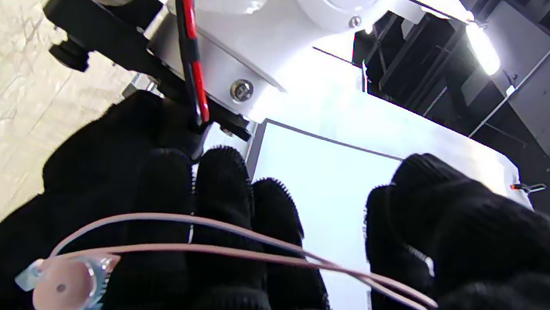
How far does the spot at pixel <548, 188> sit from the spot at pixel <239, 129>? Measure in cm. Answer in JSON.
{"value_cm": 332.9}
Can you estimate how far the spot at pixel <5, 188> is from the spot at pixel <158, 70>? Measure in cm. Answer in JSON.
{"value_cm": 41.6}
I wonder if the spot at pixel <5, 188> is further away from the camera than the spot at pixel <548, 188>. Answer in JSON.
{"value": false}
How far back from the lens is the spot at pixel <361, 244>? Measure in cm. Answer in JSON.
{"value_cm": 95.0}
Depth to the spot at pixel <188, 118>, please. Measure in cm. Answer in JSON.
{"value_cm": 21.8}
